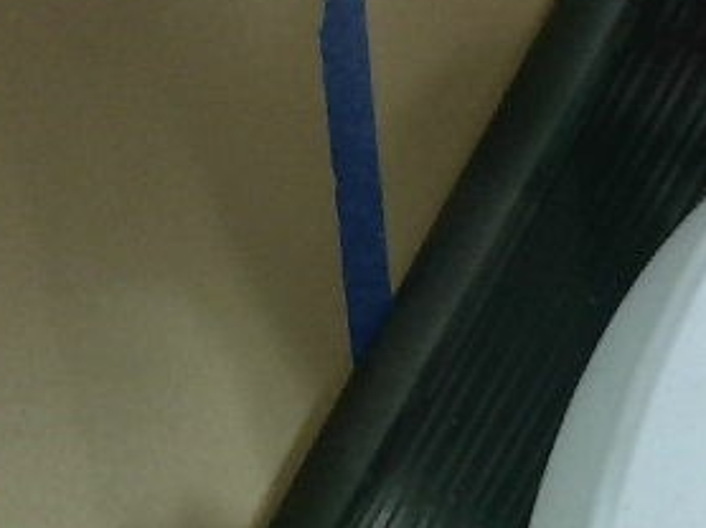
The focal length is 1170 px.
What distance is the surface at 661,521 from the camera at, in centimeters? 18.5
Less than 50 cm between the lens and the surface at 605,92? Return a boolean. True
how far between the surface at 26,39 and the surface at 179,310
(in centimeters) 6.0
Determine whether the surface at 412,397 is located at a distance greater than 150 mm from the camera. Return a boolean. True
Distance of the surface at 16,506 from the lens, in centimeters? 24.0
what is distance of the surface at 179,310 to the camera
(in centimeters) 24.2
